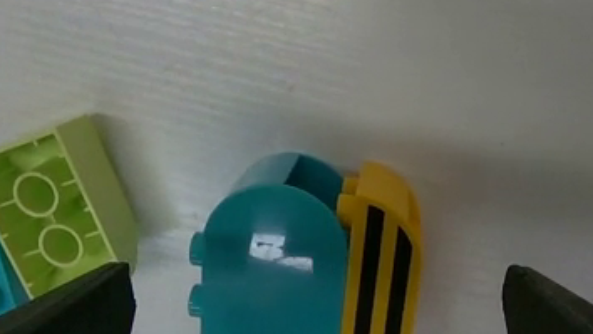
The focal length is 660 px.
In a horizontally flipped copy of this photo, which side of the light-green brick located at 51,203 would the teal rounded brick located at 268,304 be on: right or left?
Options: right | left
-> left
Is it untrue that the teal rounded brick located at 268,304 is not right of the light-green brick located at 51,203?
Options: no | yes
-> yes
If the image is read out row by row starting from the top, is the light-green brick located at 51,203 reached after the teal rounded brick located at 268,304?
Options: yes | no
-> no
